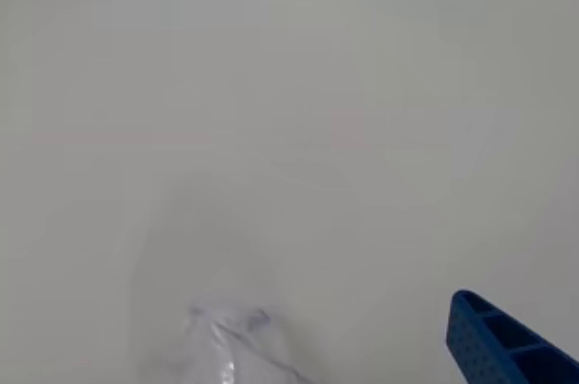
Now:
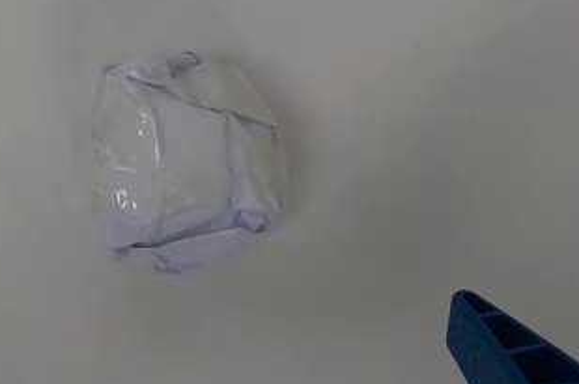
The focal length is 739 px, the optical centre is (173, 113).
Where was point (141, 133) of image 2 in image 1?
[221, 374]
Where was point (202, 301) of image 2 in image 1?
out of view
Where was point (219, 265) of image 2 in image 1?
out of view
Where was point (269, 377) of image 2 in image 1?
out of view
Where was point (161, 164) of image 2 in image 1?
out of view
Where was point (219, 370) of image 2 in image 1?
out of view
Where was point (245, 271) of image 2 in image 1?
out of view
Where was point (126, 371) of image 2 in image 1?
out of view
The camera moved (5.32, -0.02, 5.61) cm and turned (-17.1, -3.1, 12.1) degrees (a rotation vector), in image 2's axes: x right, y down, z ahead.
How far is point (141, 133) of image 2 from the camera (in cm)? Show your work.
Same point in image 1: (221, 374)
Lens distortion: small
With the camera's turn undone = (221, 374) rotated by (17.1, 3.1, -12.1) degrees = (286, 127)
Parallax in x = 286 − 141 = 145 px
Pixels from centre = 286 − 173 = 113 px
Depth = (focal length × move right − pixels from centre × move ahead) / parallax = (739 × 5.32 − 113 × 5.61) / 145 = (3931.48 − 633.93) / 145 = 3297.55 / 145 = 22.7 cm
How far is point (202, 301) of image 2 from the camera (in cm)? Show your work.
Same point in image 1: out of view, so can't triangulate
Depth ≈ 28.7 cm
